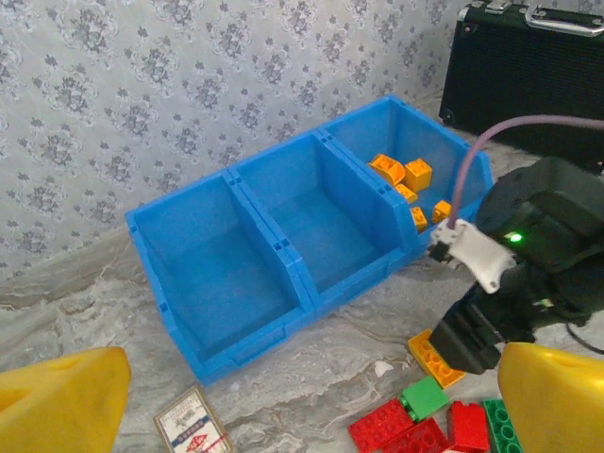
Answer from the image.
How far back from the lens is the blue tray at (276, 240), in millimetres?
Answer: 443
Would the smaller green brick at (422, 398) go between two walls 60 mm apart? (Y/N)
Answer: Y
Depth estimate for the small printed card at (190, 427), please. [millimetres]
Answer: 406
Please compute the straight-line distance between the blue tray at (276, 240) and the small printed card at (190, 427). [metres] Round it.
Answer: 0.23
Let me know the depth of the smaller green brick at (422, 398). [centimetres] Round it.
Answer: 39
